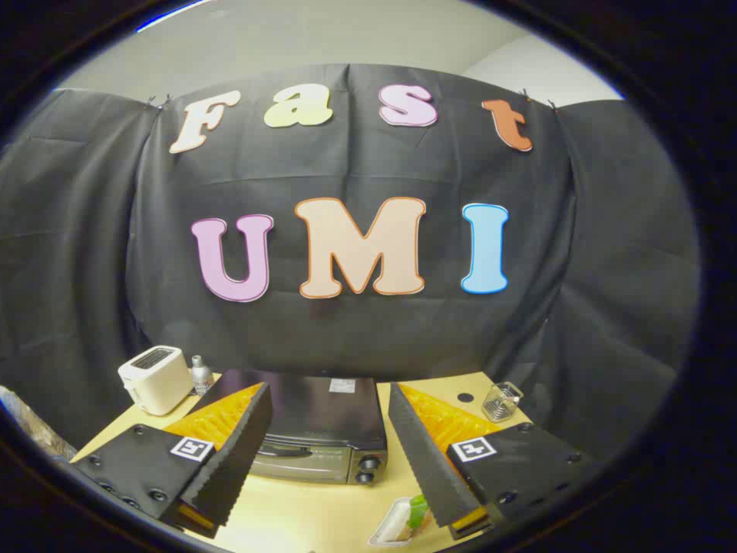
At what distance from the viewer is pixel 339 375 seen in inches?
29.09

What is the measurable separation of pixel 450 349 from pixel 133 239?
123.3cm

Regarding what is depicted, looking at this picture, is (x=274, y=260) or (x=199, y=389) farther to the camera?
(x=274, y=260)

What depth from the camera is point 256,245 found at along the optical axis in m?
0.669

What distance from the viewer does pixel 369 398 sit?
0.405 meters

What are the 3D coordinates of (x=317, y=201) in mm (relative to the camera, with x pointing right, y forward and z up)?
(-136, 657, 239)

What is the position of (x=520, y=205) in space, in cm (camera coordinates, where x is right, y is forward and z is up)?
(51.4, 70.2, 27.4)

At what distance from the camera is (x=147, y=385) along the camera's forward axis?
0.376m

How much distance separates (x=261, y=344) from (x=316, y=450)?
0.521m

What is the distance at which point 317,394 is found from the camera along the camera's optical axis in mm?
406

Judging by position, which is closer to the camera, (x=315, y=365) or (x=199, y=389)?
(x=199, y=389)

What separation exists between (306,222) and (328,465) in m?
0.650

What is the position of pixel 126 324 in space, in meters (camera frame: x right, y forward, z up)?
(-0.956, 0.632, -0.211)

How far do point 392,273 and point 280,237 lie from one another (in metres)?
0.336

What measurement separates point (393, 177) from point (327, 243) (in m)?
0.288

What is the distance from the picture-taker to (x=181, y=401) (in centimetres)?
49.5

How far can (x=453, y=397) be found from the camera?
63.2 centimetres

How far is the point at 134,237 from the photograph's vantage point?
0.630m

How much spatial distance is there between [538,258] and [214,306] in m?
1.087

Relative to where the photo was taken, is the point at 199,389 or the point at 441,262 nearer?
the point at 199,389

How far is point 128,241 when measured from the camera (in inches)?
24.70
